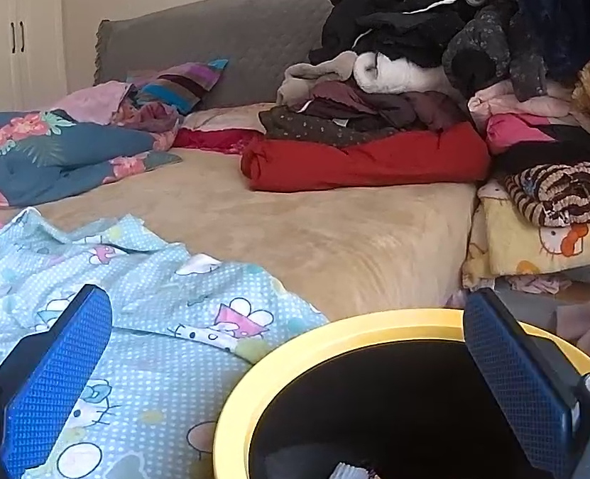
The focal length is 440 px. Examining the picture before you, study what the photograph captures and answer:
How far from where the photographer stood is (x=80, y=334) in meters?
0.104

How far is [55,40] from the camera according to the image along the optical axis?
104.19 inches

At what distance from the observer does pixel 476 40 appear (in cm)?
75.7

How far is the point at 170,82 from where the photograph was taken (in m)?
1.682

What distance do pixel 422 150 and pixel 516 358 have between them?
81.1 centimetres

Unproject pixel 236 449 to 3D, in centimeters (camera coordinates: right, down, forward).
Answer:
(-3.4, 13.0, 24.3)

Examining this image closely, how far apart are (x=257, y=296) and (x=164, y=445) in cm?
18.8

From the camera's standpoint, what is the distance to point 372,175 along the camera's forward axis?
85.6 cm

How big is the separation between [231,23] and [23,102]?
187.8 centimetres

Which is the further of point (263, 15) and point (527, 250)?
point (263, 15)

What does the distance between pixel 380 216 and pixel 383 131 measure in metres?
0.321

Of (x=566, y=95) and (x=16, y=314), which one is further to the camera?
(x=566, y=95)

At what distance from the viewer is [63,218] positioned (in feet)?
2.665

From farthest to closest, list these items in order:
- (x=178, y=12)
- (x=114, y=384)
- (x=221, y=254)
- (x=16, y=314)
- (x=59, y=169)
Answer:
(x=178, y=12)
(x=59, y=169)
(x=221, y=254)
(x=16, y=314)
(x=114, y=384)

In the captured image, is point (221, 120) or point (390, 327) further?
point (221, 120)

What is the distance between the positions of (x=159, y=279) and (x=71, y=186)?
64.5cm

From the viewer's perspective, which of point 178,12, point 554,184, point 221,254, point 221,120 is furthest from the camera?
point 178,12

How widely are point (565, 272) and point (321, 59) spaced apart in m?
0.801

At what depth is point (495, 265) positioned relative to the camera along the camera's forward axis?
0.772 metres

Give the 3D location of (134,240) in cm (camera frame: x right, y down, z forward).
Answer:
(-23.0, 0.7, 60.0)

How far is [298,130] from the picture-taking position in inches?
37.04

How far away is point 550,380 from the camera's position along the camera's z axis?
0.079 metres

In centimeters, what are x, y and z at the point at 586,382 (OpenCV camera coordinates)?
(6.1, 3.3, 7.4)
